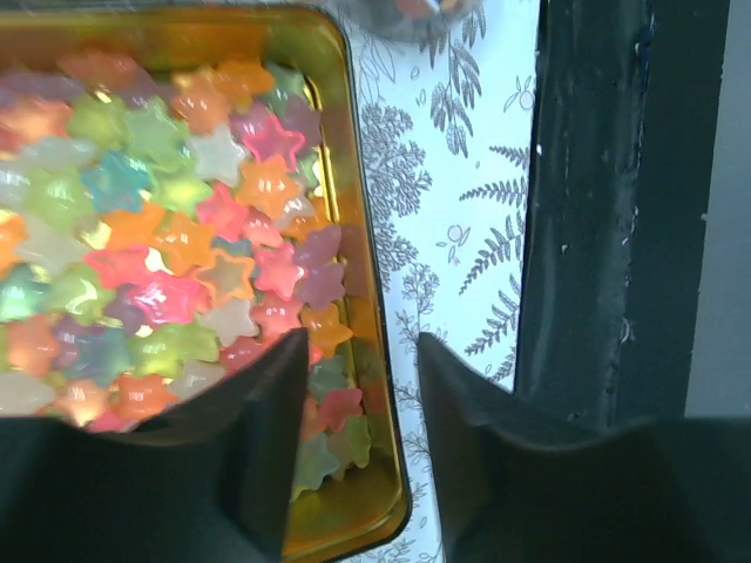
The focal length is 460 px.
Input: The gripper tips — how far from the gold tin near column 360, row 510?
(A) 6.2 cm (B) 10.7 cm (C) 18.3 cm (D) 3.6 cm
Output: A
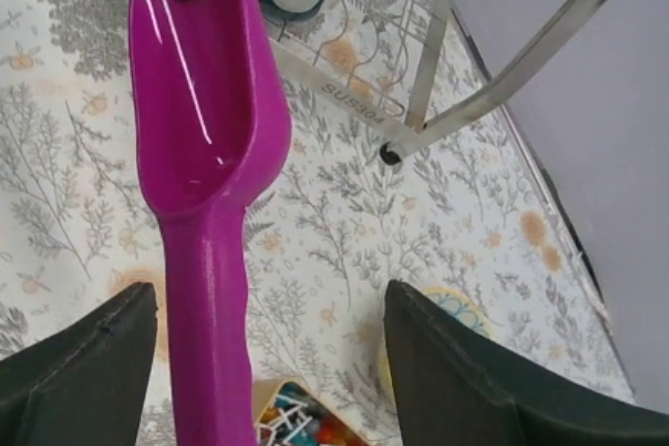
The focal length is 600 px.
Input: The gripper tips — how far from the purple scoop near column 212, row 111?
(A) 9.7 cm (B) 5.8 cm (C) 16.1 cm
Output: A
